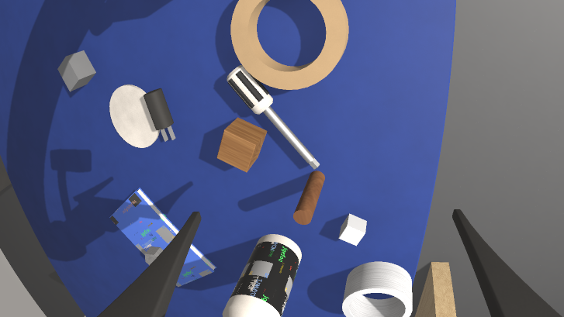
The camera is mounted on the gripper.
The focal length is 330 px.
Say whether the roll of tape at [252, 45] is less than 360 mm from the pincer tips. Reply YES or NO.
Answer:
YES
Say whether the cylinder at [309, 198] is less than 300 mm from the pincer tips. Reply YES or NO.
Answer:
YES
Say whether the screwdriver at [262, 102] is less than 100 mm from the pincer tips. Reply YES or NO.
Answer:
NO
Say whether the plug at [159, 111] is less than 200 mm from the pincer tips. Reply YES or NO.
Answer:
NO
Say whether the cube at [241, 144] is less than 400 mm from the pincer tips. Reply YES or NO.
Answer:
YES
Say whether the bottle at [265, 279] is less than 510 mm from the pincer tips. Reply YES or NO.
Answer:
YES
